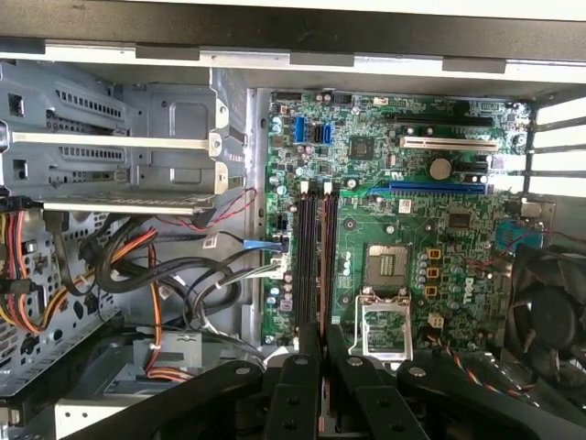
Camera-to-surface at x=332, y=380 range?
11.7 centimeters
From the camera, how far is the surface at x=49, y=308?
25.8 centimeters
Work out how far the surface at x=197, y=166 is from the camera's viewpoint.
34.7 centimeters
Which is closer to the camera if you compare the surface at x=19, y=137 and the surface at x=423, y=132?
The surface at x=19, y=137
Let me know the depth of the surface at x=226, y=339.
32.2 centimeters
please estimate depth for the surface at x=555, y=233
30.0 centimeters
